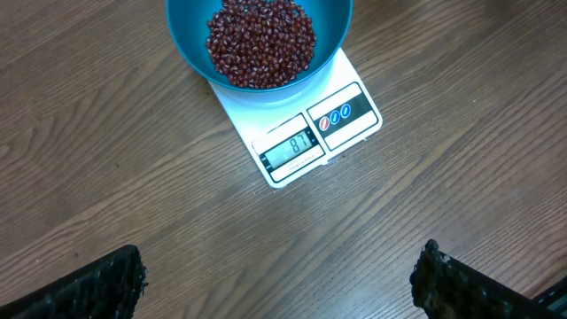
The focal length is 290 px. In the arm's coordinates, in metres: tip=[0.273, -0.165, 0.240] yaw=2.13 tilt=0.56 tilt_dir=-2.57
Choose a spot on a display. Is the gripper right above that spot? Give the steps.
Display: at (296, 144)
Going straight down, the gripper lands at: (284, 210)
Error right in the image: about 0.014 m
Error up in the image: about 0.076 m
Image right, in the arm's axes = (cos(yaw), sin(yaw)) = (cos(2.13), sin(2.13)) = (-0.531, 0.848)
Image up, in the arm's axes = (-sin(yaw), cos(yaw)) = (-0.848, -0.531)
Move = error right * image right + error up * image up = 0.014 * (-0.531, 0.848) + 0.076 * (-0.848, -0.531) = (-0.072, -0.028) m
Goal = tip + move = (0.273, -0.165) + (-0.072, -0.028) = (0.201, -0.193) m
Distance to move = sqrt((-0.072)^2 + (-0.028)^2) = 0.077 m
Lined up (within 0.02 m)? 0.077 >= 0.02, so no
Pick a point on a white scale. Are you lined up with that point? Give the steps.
White scale: at (299, 123)
Going straight down, the gripper lands at: (284, 210)
Error right in the image: about 0.017 m
Error up in the image: about 0.101 m
Image right, in the arm's axes = (cos(yaw), sin(yaw)) = (cos(2.13), sin(2.13)) = (-0.531, 0.848)
Image up, in the arm's axes = (-sin(yaw), cos(yaw)) = (-0.848, -0.531)
Move = error right * image right + error up * image up = 0.017 * (-0.531, 0.848) + 0.101 * (-0.848, -0.531) = (-0.095, -0.039) m
Goal = tip + move = (0.273, -0.165) + (-0.095, -0.039) = (0.178, -0.204) m
Distance to move = sqrt((-0.095)^2 + (-0.039)^2) = 0.103 m
Lined up (within 0.02 m)? 0.103 >= 0.02, so no
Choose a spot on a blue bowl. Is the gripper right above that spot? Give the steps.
Blue bowl: at (190, 12)
Going straight down, the gripper lands at: (284, 210)
Error right in the image: about -0.097 m
Error up in the image: about 0.202 m
Image right, in the arm's axes = (cos(yaw), sin(yaw)) = (cos(2.13), sin(2.13)) = (-0.531, 0.848)
Image up, in the arm's axes = (-sin(yaw), cos(yaw)) = (-0.848, -0.531)
Move = error right * image right + error up * image up = -0.097 * (-0.531, 0.848) + 0.202 * (-0.848, -0.531) = (-0.120, -0.190) m
Goal = tip + move = (0.273, -0.165) + (-0.120, -0.190) = (0.153, -0.355) m
Distance to move = sqrt((-0.120)^2 + (-0.190)^2) = 0.225 m
Lined up (within 0.02 m)? 0.225 >= 0.02, so no
